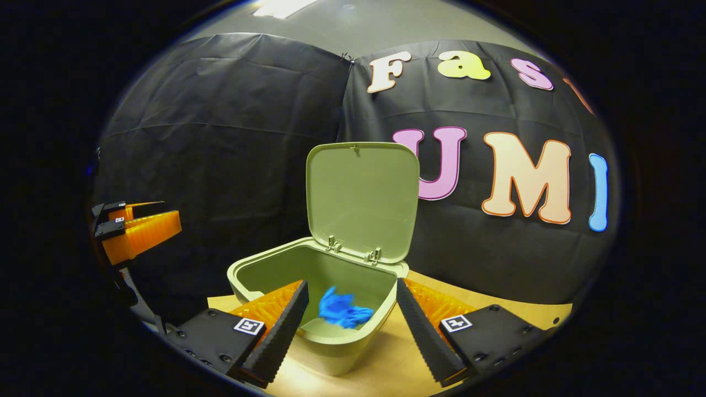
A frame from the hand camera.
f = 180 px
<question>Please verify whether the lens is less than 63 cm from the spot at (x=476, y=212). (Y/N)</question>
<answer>Y</answer>
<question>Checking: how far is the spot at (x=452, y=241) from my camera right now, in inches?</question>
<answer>20.9 in</answer>
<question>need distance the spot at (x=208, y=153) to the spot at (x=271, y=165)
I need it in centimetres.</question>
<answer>28.6 cm</answer>
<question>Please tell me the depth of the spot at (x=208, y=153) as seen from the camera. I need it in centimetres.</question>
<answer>50.0 cm</answer>
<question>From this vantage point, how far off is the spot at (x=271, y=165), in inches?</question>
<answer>27.2 in</answer>
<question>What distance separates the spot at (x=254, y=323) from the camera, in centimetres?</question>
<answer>6.6 cm</answer>
